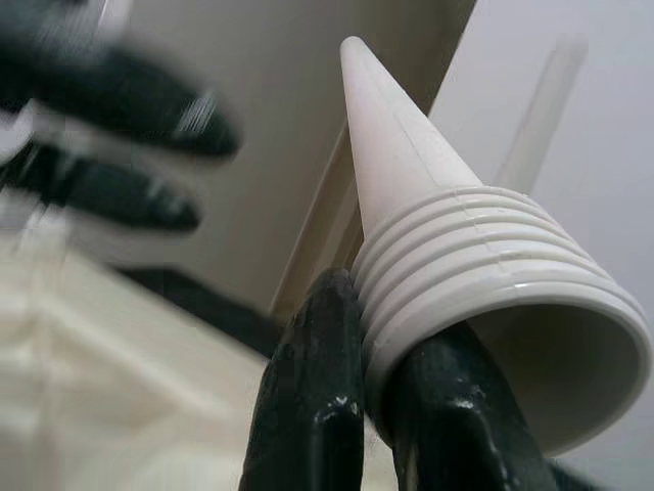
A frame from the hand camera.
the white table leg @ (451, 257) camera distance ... 6 cm
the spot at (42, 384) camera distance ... 29 cm
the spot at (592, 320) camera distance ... 7 cm
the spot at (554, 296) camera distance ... 6 cm
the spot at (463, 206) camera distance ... 7 cm
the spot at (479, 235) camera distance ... 7 cm
